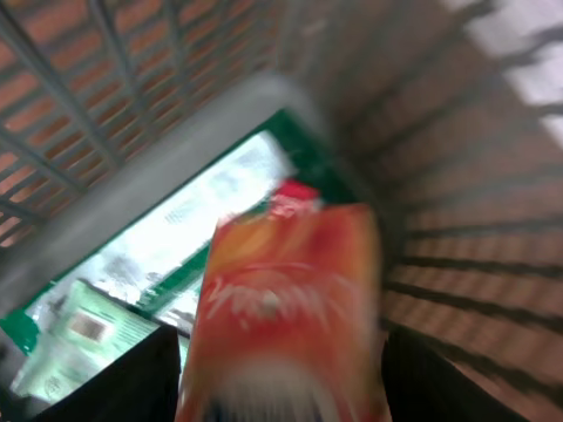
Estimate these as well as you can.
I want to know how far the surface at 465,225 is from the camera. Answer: The camera is 0.299 meters from the surface at 465,225.
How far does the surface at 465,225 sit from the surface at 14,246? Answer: 0.350 meters or so.
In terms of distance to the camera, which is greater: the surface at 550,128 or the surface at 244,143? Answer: Probably the surface at 244,143.
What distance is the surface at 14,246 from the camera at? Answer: About 0.289 meters from the camera.
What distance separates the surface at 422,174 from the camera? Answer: It's about 0.321 meters away.
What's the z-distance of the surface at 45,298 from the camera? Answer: Depth: 0.295 meters.
